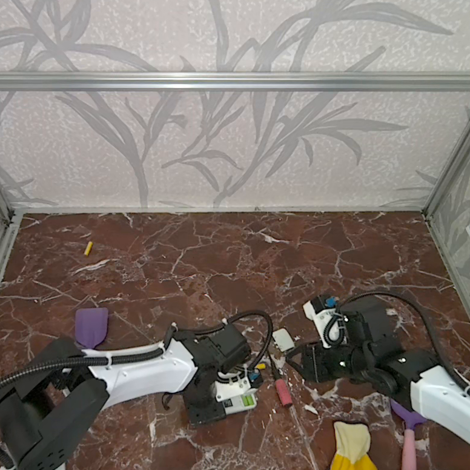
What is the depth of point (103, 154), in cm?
114.9
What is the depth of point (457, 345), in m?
0.987
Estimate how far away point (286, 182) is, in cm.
123.5
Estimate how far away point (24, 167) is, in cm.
117.5
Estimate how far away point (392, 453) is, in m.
0.839
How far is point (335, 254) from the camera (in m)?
1.161
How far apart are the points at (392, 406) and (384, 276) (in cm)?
33.6
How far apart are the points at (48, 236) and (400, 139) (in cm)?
94.4
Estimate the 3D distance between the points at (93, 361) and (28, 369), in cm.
7.6
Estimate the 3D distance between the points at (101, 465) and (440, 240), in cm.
104.0
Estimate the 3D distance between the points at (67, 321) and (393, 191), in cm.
94.0
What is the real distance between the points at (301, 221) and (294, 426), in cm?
56.6
